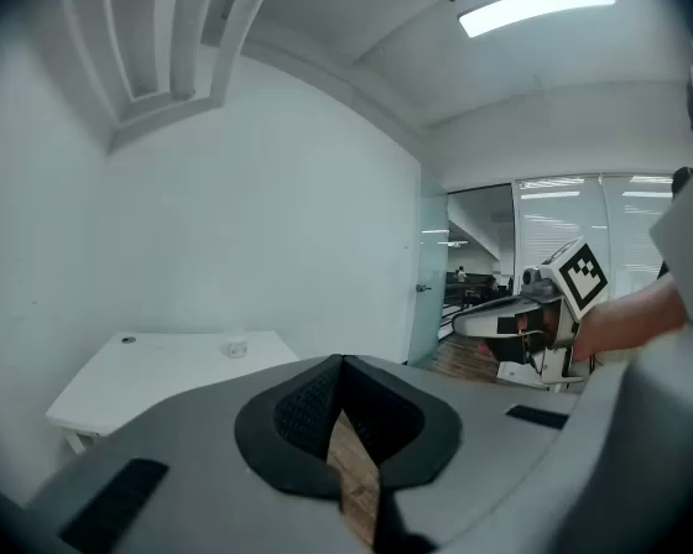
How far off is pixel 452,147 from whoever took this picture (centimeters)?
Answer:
around 214.6 cm
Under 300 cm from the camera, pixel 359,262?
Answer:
yep
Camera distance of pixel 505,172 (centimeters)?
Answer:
around 173.9 cm
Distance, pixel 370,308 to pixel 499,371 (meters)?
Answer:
around 1.886 m
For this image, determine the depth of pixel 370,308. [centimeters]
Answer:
around 160.2 cm
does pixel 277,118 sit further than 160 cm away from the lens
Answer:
nope
